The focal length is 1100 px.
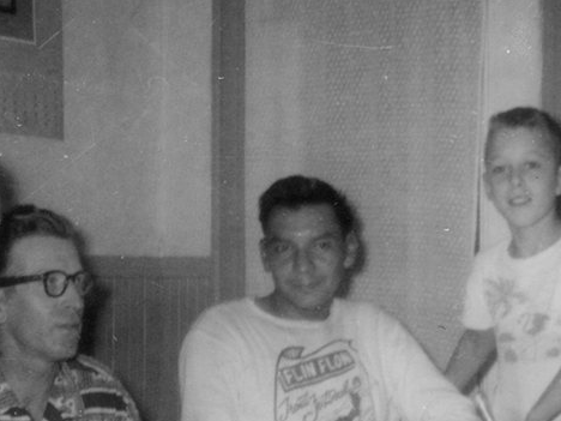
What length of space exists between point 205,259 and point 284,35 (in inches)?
30.9

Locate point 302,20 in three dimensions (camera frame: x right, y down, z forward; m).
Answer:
(0.07, -0.59, 3.49)

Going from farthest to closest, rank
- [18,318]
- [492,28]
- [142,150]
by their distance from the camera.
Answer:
[142,150] → [492,28] → [18,318]

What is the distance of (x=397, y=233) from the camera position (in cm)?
322

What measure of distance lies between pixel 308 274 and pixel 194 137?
1299 mm

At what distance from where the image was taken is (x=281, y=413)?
248 centimetres

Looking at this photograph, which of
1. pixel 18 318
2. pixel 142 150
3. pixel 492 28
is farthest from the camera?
pixel 142 150

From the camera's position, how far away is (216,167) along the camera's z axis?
3667 millimetres

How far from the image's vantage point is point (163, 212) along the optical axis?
3714mm

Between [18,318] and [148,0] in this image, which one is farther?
[148,0]

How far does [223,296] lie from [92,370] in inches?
46.4

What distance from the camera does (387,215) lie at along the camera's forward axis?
3.25 metres

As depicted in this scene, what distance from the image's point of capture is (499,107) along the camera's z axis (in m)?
3.00

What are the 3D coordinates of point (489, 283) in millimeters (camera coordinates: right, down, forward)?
(529, 185, 2757)

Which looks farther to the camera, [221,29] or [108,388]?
[221,29]

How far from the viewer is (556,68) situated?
2.89m

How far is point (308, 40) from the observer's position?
348cm

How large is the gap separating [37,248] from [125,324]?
1085 millimetres

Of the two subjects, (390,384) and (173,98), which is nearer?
(390,384)

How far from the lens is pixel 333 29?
343 cm

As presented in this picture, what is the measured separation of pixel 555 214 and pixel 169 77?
147cm

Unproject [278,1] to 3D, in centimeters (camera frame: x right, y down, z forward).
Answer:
(0, -66, 355)

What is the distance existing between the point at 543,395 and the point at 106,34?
6.03ft
